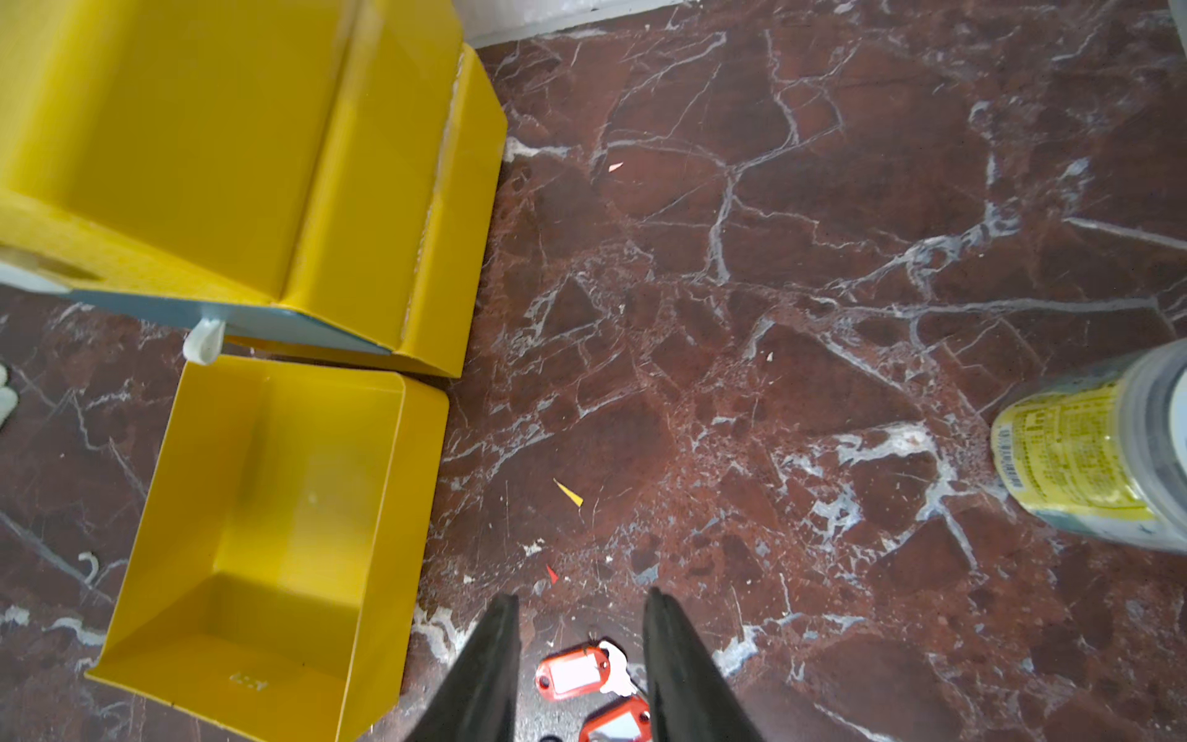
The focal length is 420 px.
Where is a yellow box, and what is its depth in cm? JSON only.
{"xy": [261, 624], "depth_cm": 31.3}
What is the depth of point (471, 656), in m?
0.07
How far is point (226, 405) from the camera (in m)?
0.33
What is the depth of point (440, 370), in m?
0.28
